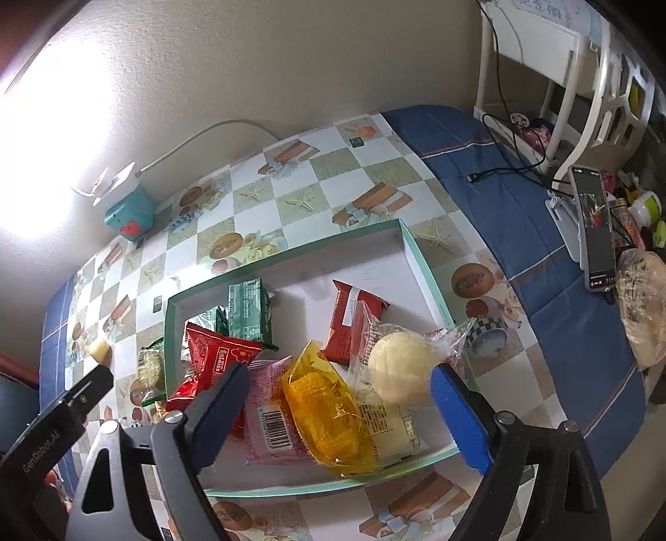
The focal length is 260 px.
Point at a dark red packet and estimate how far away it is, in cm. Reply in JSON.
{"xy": [338, 344], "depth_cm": 21.2}
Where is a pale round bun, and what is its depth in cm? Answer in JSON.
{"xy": [403, 359], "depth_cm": 17.1}
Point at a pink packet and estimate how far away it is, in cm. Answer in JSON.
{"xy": [274, 440], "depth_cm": 17.5}
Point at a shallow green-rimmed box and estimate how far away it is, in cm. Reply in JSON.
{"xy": [380, 258], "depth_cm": 26.9}
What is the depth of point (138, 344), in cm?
28.0
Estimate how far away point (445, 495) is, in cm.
16.2
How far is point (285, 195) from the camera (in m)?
0.335
